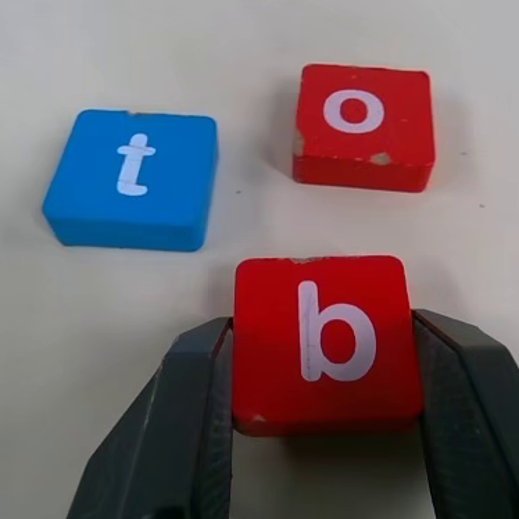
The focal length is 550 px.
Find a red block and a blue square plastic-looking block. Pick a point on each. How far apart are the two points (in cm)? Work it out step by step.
Red block: pixel (324, 340), depth ≈ 9.3 cm
Blue square plastic-looking block: pixel (132, 181), depth ≈ 10.9 cm
Difference across the image ≈ 4.8 cm
Depth difference = 10.9 − 9.3 = 1.6 cm
Distance = √(difference across the image² + depth difference²) = √(4.8² + 1.6²) = 5.1 cm
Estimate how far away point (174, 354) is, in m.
0.078
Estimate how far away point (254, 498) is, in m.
0.090
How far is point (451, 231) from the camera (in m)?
0.117
